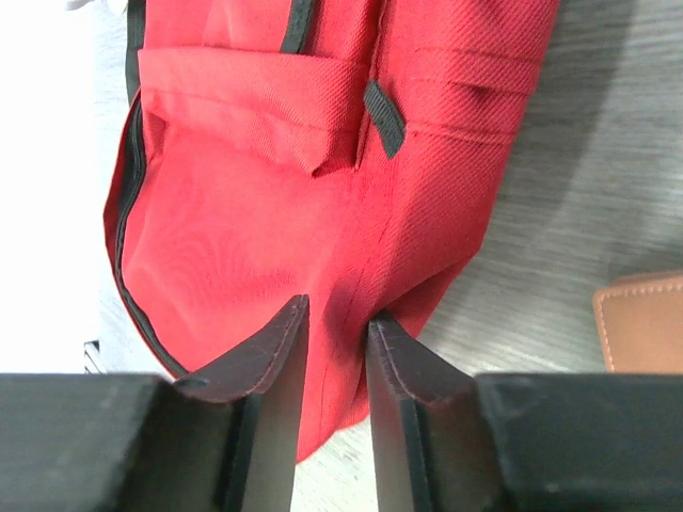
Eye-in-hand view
Determine whether the red fabric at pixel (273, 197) or the black strap at pixel (385, 116) is closer to the gripper's fingertip.
Answer: The black strap is nearest.
The wallet sideways from the fingers: how far?
Answer: 3.6 inches to the right to line up with the wallet.
